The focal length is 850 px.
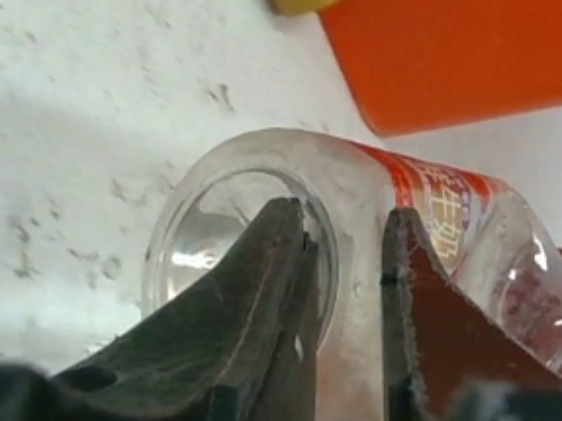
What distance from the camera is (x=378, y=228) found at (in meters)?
0.141

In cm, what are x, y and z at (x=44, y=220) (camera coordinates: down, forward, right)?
(0.3, 32.5, -8.6)

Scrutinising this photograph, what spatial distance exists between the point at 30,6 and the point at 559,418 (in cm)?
33.1

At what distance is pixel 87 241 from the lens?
337mm

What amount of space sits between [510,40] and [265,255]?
1.140 ft

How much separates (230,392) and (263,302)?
2.6cm

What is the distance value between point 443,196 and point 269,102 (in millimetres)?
278

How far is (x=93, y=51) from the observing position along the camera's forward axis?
1.159 ft

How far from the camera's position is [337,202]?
0.148 meters

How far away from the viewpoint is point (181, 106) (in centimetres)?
38.8

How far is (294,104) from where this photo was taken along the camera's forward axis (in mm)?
452

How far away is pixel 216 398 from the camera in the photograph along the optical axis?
0.070 m

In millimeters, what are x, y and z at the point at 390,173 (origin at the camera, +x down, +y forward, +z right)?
(-7, 158, 21)

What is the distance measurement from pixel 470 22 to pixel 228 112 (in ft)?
0.449

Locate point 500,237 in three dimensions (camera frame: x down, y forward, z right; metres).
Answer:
(0.006, 0.185, 0.049)

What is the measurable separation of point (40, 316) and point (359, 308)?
0.210 m

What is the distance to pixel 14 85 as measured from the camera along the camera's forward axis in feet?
1.060

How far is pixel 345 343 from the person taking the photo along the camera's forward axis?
0.428 ft
